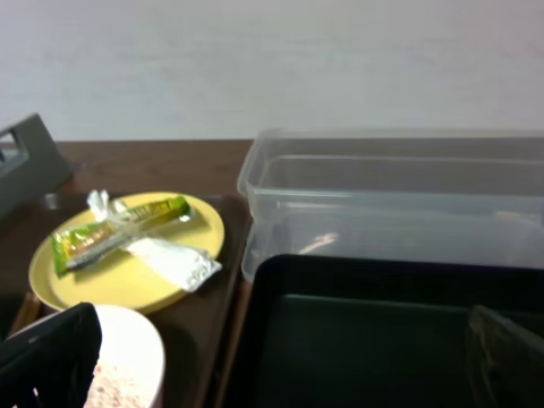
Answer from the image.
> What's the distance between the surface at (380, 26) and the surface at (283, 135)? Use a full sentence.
In the real scene, the surface at (380, 26) and the surface at (283, 135) are separated by 10.5 inches, point to point.
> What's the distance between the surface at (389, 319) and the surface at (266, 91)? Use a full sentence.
In the real scene, the surface at (389, 319) and the surface at (266, 91) are separated by 16.0 inches, point to point.
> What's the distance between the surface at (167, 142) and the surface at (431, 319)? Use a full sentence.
In the real scene, the surface at (167, 142) and the surface at (431, 319) are separated by 19.6 inches, point to point.
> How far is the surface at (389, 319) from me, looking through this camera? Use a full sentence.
The camera sees the surface at (389, 319) at a depth of 11.9 inches.
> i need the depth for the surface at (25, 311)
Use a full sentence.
The distance between the lens and the surface at (25, 311) is 12.7 inches.
